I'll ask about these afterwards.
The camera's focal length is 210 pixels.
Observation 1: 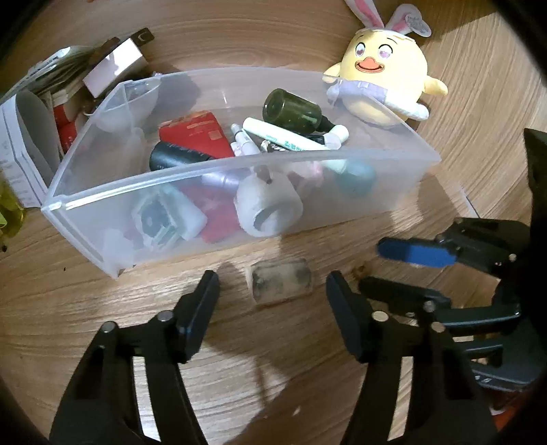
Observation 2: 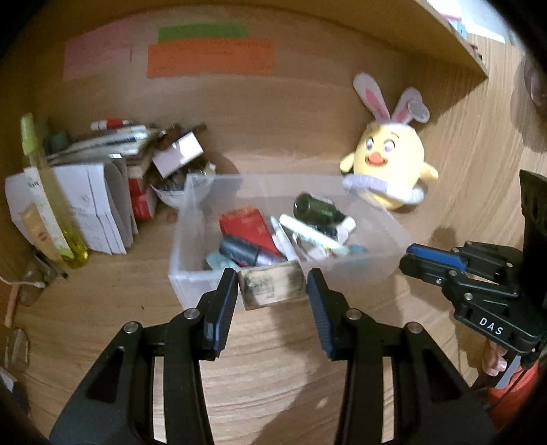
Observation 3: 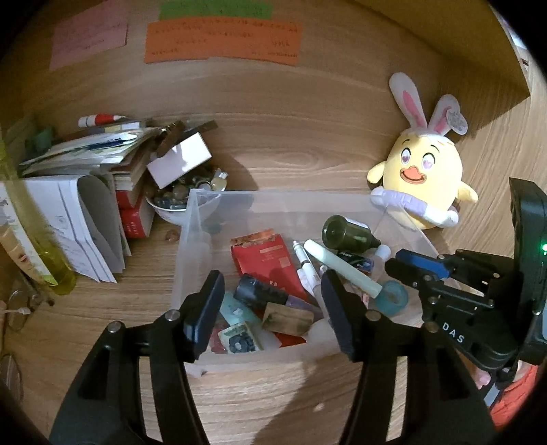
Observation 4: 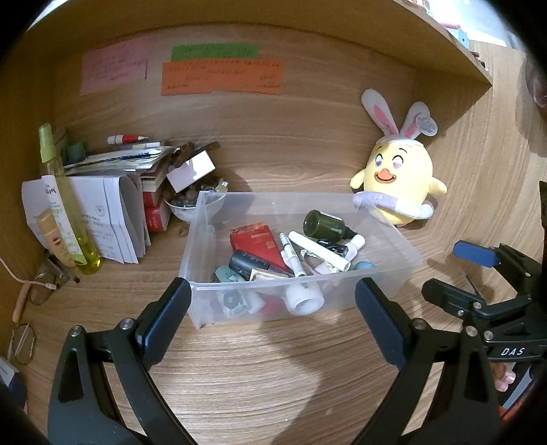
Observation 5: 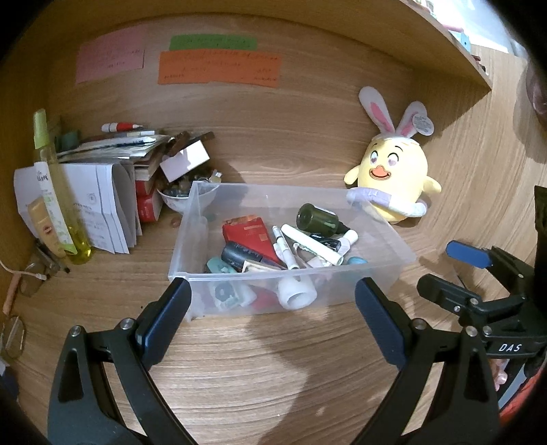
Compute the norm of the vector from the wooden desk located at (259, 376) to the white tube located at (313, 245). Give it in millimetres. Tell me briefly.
Around 174 millimetres.
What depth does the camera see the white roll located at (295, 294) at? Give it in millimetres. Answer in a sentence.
I'd estimate 193 millimetres.
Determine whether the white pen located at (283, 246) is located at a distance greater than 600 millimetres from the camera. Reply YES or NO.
NO.
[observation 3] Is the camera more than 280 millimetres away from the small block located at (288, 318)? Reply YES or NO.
NO.
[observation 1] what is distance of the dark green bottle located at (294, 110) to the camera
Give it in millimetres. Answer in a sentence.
I'd estimate 193 millimetres.
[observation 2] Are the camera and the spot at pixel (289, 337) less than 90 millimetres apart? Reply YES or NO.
NO.
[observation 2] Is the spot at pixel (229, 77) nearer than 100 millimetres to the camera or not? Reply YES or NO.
NO.
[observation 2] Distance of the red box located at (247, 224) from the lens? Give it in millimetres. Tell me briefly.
Maybe 270 millimetres.
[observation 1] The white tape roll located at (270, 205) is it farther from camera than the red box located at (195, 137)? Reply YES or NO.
NO.
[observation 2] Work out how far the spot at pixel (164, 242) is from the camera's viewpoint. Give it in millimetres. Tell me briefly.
266 millimetres, roughly.
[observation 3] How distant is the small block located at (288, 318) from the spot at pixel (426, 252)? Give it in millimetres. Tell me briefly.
Approximately 175 millimetres.
